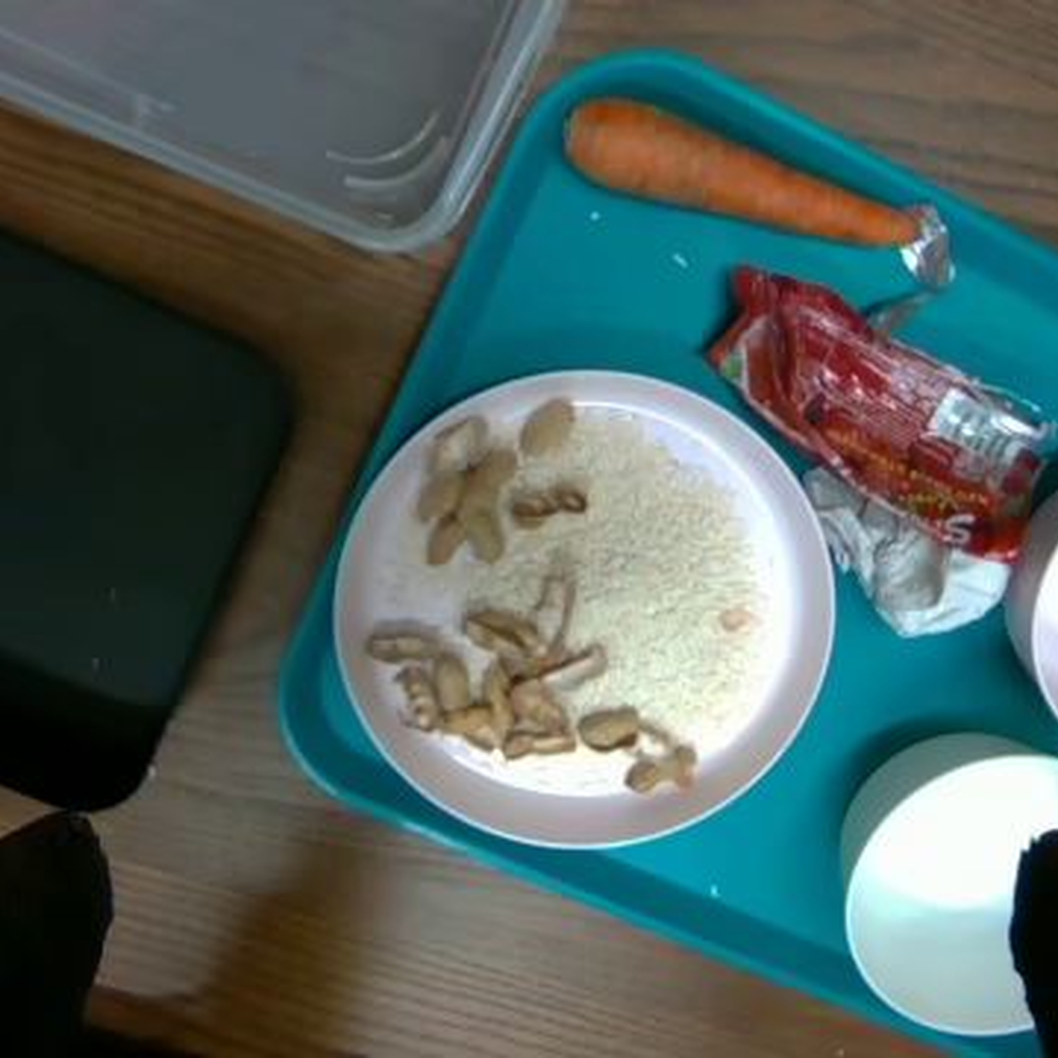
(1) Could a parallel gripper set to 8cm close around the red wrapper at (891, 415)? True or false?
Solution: True.
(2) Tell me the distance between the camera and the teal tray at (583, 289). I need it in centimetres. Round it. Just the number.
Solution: 35
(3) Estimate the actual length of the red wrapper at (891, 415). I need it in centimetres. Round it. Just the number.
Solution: 12
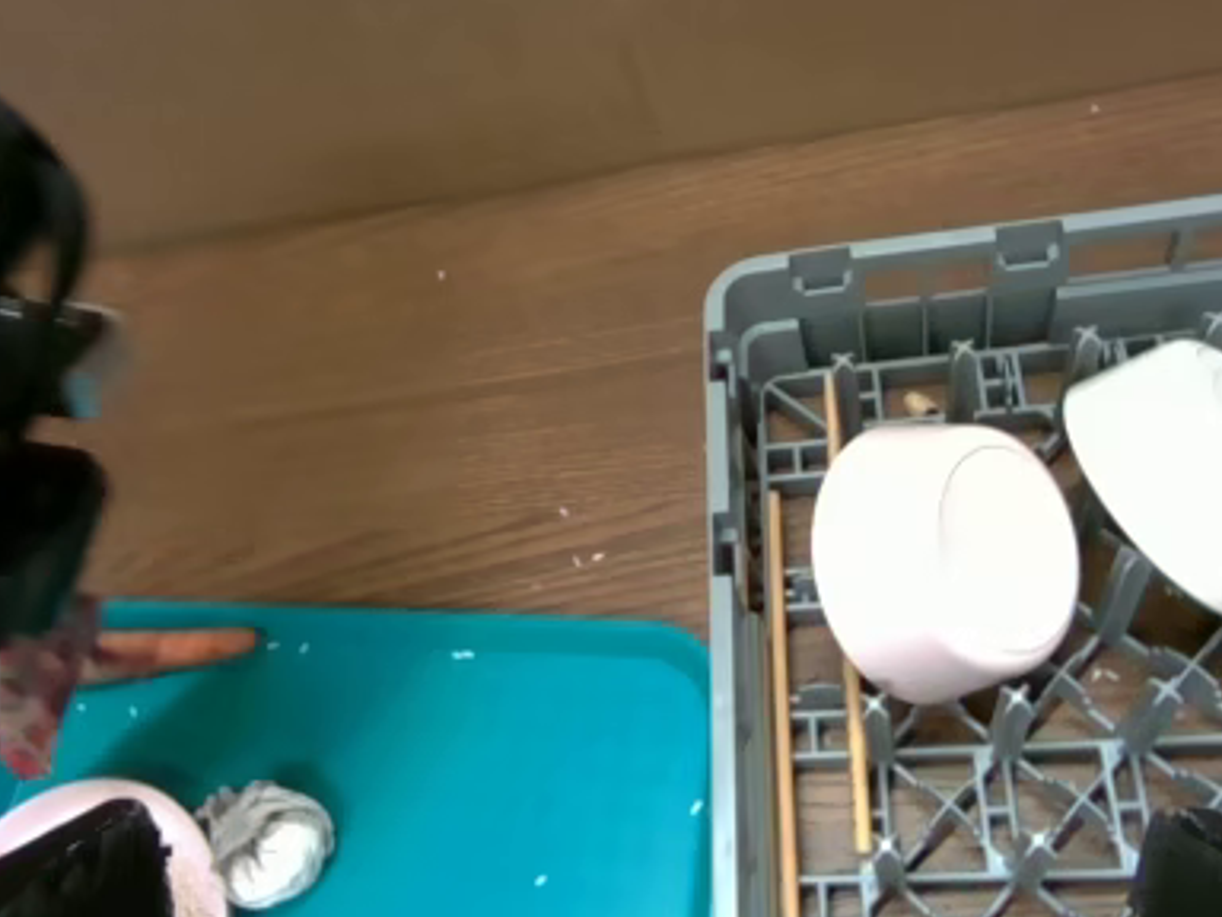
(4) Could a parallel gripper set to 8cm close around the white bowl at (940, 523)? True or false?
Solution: False.
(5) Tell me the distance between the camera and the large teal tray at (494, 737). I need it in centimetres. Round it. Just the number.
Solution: 52
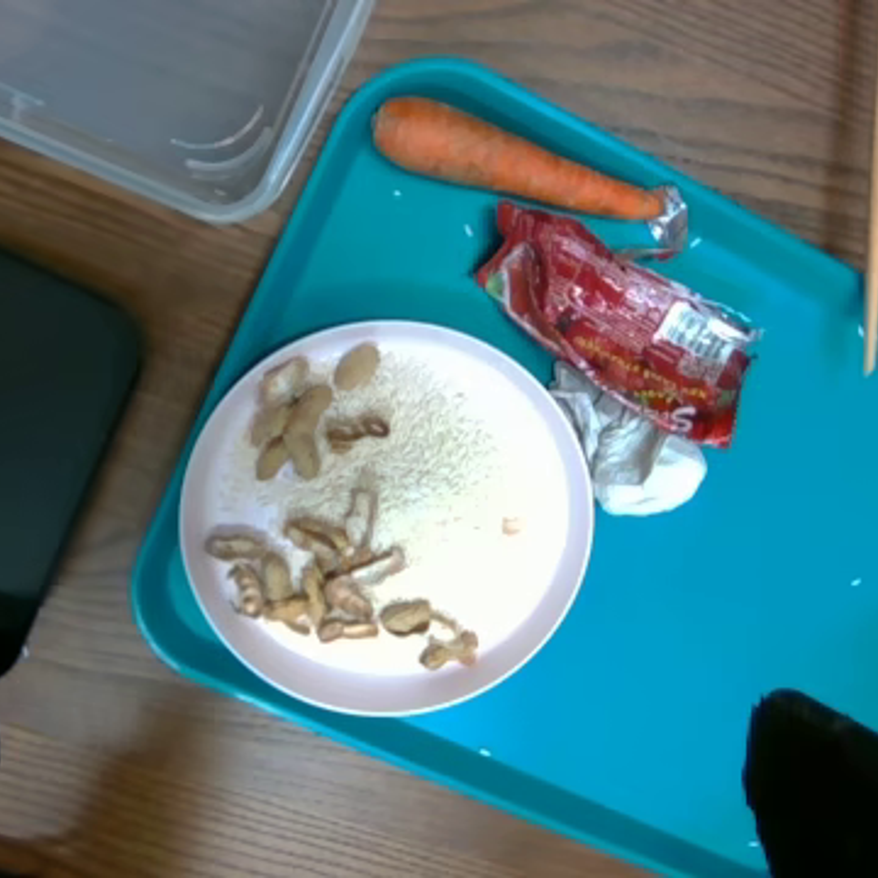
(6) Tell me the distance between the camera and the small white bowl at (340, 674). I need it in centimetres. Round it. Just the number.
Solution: 38
